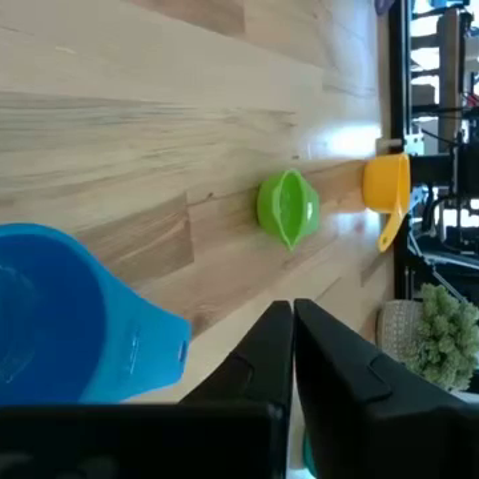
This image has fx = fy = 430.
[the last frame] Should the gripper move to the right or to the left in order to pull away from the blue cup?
right
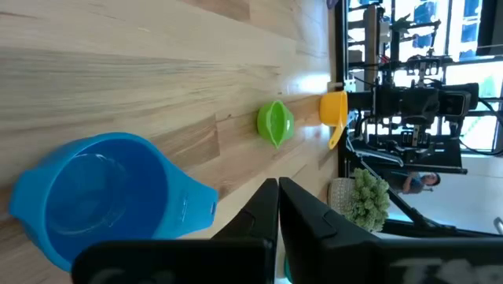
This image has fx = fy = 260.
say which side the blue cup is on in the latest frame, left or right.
left
